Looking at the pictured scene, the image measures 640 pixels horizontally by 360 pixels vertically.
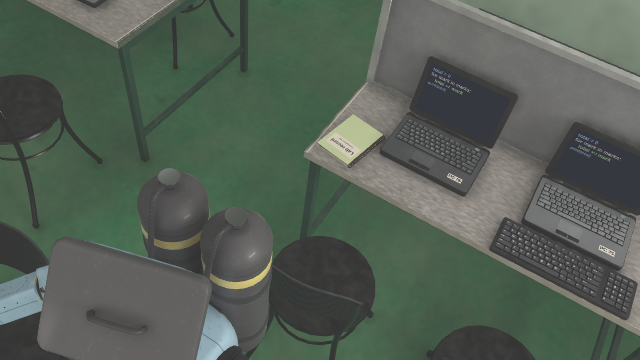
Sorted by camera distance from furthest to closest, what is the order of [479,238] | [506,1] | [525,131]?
1. [506,1]
2. [525,131]
3. [479,238]

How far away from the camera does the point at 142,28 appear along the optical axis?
7.793 feet

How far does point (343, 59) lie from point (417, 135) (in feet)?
5.08

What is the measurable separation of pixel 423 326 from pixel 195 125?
1.52m

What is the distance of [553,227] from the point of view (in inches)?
75.00

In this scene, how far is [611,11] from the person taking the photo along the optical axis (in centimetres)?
339.2

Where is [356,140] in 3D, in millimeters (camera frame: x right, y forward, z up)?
(128, 2076, 138)

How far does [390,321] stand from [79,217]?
1.46 m

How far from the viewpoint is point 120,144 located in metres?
2.95

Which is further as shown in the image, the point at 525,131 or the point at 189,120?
the point at 189,120

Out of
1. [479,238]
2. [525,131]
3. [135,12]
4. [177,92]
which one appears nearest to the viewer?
[479,238]

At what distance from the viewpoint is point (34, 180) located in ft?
9.08

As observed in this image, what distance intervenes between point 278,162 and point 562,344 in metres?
1.54

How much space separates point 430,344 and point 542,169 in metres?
0.87

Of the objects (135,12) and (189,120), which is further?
(189,120)

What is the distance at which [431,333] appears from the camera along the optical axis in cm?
248.9

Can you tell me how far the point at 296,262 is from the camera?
211.3cm

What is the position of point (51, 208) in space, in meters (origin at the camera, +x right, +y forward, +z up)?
(-1.215, 2.682, -0.129)

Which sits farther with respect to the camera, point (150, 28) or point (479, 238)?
point (150, 28)

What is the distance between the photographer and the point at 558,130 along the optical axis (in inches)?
78.11

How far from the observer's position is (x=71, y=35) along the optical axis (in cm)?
341.8

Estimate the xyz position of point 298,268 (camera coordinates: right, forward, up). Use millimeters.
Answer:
(-76, 2100, -314)

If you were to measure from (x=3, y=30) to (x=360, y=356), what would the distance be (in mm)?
2707
